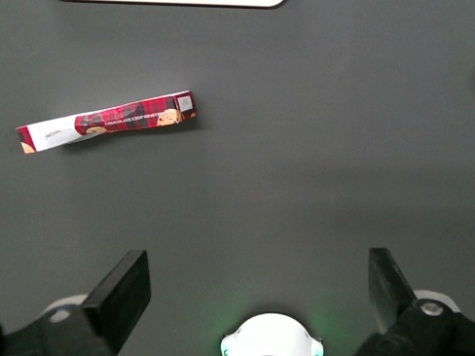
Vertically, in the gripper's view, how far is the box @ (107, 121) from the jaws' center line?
up by 4 mm
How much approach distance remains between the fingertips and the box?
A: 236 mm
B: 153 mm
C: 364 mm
C
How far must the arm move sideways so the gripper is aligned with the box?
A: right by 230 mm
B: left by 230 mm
B
